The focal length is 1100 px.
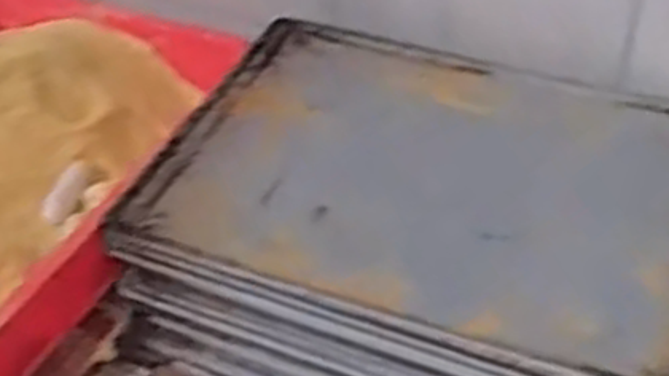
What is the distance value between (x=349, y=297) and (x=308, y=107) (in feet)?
0.810

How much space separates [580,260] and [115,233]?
14.54 inches

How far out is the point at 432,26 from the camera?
1.031 m

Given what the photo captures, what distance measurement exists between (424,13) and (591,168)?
0.749 ft

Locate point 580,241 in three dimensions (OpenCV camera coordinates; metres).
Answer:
(0.190, 0.041, 0.856)

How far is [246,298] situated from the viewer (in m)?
0.869

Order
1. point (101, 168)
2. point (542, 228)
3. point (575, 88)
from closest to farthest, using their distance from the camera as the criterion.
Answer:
point (542, 228), point (575, 88), point (101, 168)

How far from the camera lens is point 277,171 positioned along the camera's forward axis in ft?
3.075

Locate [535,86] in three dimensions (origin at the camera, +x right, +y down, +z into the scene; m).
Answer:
(0.183, -0.092, 1.000)

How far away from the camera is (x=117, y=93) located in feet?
3.742

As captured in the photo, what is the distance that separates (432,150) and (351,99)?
0.338 ft

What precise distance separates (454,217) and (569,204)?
0.303ft

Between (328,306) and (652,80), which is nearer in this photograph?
(328,306)

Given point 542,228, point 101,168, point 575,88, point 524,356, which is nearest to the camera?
point 524,356

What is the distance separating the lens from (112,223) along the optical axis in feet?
2.951

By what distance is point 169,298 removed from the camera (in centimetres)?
91.1

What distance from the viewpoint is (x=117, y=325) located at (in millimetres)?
991

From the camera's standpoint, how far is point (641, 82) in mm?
969

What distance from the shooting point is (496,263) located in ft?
2.816

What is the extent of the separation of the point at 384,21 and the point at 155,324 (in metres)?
0.357

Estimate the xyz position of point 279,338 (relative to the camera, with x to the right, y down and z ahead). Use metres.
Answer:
(-0.044, 0.119, 0.879)

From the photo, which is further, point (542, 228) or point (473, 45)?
point (473, 45)

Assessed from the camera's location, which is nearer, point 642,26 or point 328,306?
point 328,306
